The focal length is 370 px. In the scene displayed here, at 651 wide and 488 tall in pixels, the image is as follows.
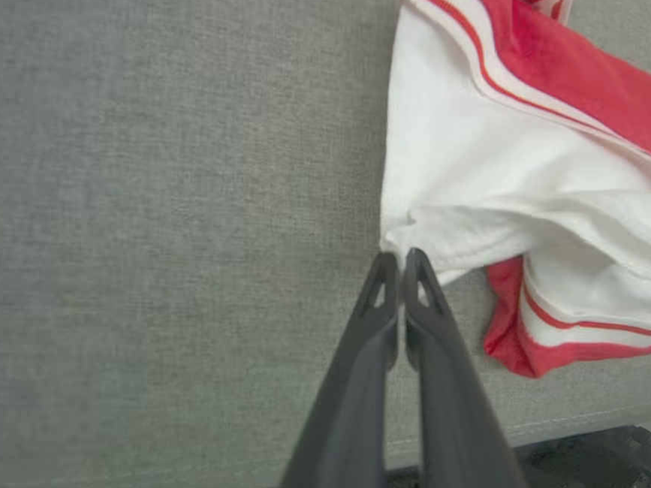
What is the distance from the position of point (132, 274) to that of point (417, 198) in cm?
9.8

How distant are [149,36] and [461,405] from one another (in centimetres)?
15.3

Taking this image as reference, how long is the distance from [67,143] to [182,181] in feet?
0.12

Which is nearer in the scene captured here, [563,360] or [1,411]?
[1,411]

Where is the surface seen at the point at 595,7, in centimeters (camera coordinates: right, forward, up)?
(15.4, 18.2, 13.8)

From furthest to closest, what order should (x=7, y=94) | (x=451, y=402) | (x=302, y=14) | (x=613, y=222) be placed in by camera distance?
(x=302, y=14), (x=7, y=94), (x=613, y=222), (x=451, y=402)

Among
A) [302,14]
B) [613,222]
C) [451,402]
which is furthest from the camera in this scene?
[302,14]

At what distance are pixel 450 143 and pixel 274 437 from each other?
12.6cm

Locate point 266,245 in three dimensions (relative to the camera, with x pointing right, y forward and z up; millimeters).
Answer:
(-21, 139, -1)

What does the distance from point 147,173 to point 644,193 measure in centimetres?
17.9

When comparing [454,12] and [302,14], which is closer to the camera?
[454,12]

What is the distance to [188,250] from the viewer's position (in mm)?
135

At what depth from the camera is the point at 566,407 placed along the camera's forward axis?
16.6 cm

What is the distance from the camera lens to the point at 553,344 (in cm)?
14.1

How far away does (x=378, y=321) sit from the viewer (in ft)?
0.25

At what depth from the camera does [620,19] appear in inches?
7.32

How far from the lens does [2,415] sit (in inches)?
4.90

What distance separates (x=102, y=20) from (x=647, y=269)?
8.20 inches

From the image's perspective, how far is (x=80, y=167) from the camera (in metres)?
0.13

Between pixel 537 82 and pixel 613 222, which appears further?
pixel 537 82

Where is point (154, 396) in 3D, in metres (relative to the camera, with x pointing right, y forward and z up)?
(-0.057, 0.132, -0.051)

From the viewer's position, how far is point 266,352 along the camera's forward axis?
0.456 feet

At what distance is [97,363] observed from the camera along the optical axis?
0.424ft
